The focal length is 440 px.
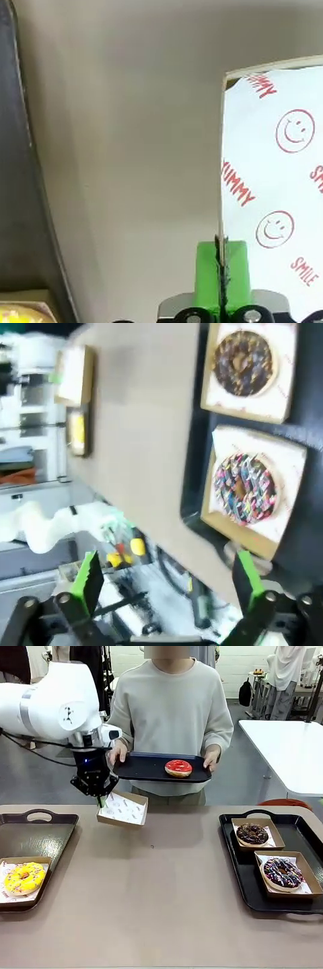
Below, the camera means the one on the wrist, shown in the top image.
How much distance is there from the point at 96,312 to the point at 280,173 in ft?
0.835

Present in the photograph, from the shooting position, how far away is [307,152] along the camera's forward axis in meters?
0.156

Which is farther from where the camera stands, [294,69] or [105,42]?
[105,42]

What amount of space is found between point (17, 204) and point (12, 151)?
4.1cm

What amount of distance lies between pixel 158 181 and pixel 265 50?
0.118 metres

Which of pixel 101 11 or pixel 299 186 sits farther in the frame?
pixel 101 11

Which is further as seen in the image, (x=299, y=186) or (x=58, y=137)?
(x=58, y=137)

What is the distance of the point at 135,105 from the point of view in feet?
0.962

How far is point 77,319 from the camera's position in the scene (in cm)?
35.2

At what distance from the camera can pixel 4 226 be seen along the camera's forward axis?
324mm

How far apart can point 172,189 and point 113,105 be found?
0.073 metres

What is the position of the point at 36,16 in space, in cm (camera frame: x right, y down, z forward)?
(-8.7, -9.6, 27.6)

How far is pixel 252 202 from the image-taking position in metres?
0.162

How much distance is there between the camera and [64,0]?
0.272 meters

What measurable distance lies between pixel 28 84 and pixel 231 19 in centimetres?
14.6

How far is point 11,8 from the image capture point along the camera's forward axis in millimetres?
248

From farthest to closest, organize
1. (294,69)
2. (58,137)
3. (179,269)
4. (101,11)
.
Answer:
(179,269), (58,137), (101,11), (294,69)

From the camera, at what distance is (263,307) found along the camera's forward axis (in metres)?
0.103

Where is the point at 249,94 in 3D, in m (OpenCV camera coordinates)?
(0.030, -0.023, 0.148)

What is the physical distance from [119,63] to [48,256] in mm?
159

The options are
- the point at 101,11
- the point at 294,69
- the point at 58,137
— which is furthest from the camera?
the point at 58,137

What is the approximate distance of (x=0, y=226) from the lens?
0.325 m

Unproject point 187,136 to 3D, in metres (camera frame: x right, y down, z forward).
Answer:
(0.018, -0.017, 0.299)
